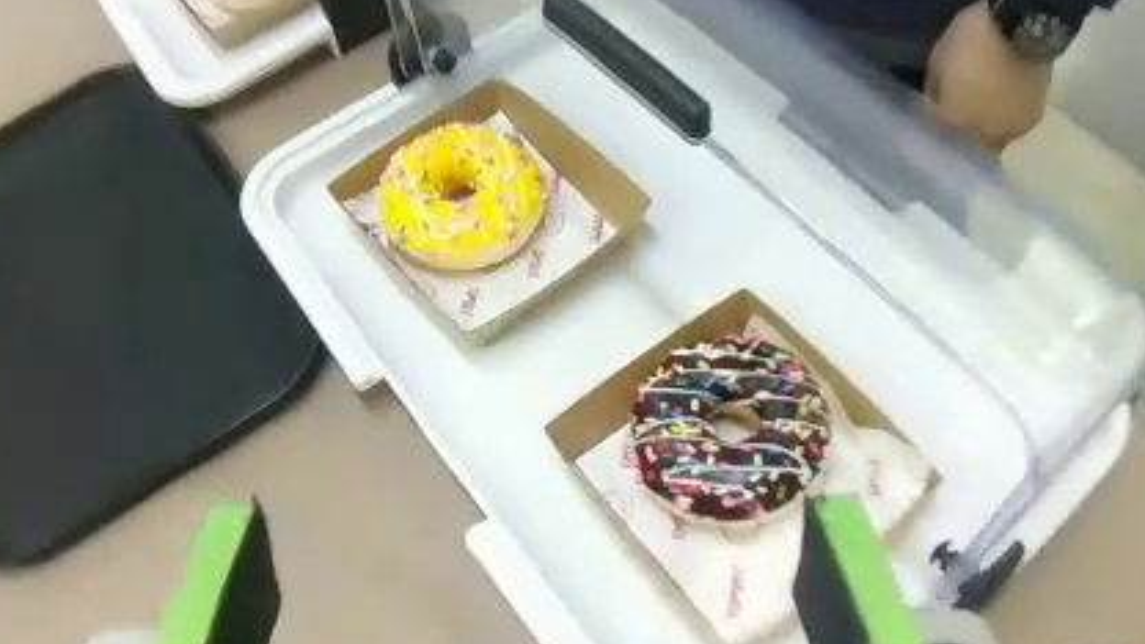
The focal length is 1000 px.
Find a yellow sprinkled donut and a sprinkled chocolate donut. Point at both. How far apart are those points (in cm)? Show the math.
Yellow sprinkled donut: at (461, 191), depth ≈ 56.4 cm
Sprinkled chocolate donut: at (711, 480), depth ≈ 41.9 cm
Offset in the image plane ≈ 17.3 cm
Depth offset = 56.4 − 41.9 = 14.5 cm
Straight-line distance = √(offset in the image plane² + depth offset²) = √(17.3² + 14.5²) = 22.6 cm
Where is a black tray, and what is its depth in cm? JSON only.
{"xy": [89, 317], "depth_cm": 57.3}
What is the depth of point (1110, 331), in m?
0.308
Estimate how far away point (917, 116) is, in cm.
37.1
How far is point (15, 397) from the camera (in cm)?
54.5
